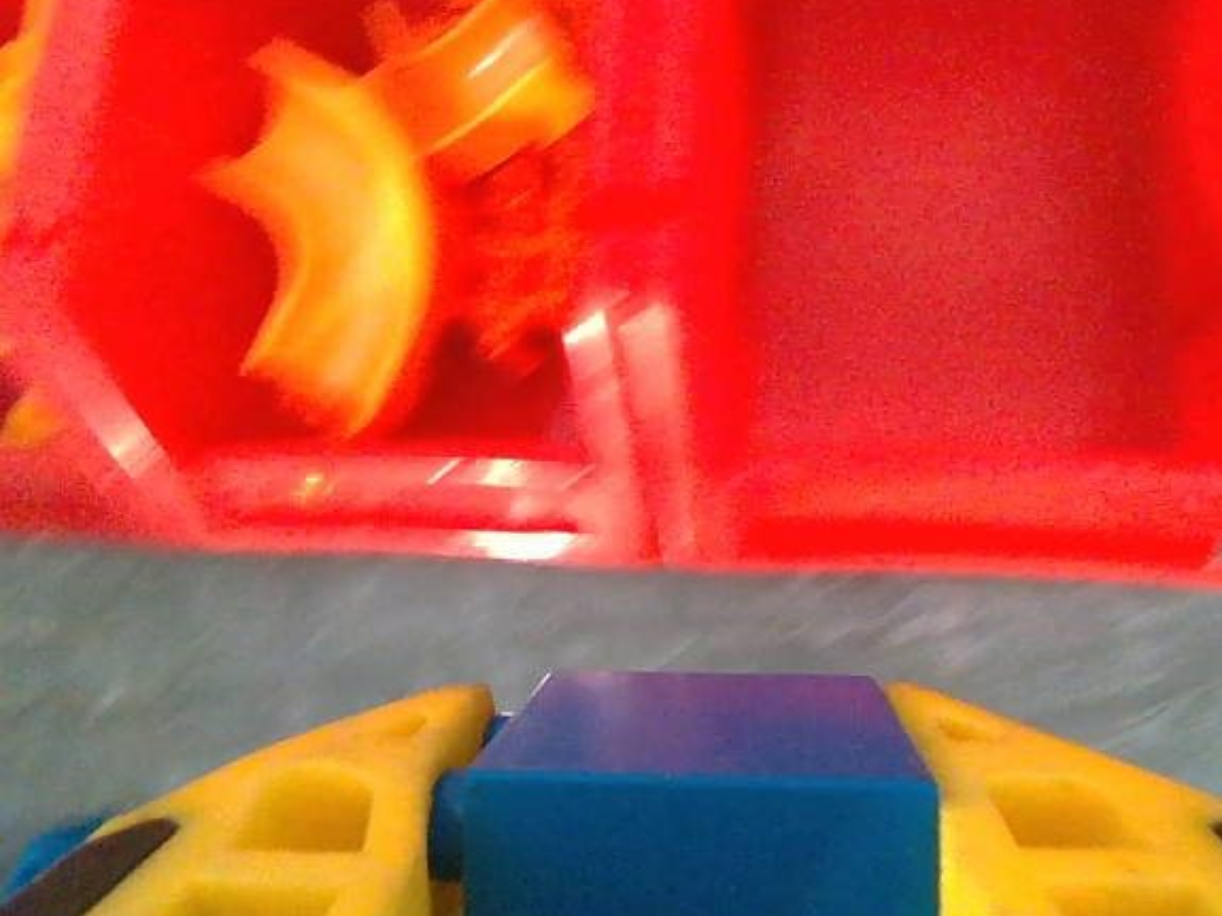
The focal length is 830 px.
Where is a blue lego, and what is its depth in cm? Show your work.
Location: (640, 804)
Edge pixels: (436, 805), (938, 805)
Apparent size = 938 − 436 = 502 px
True size ≈ 4.1 cm
Distance = focal length × true size ÷ apparent size = 830 × 4.1 ÷ 502 = 6.8 cm
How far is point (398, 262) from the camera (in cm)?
17.8
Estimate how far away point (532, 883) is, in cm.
6.6
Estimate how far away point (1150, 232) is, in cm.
19.6
